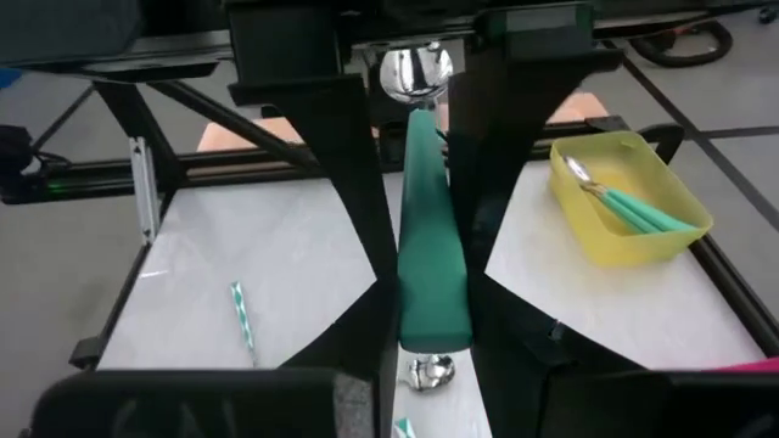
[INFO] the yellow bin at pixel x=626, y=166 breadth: 20.9 centimeters
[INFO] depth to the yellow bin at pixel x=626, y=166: 56.4 centimeters
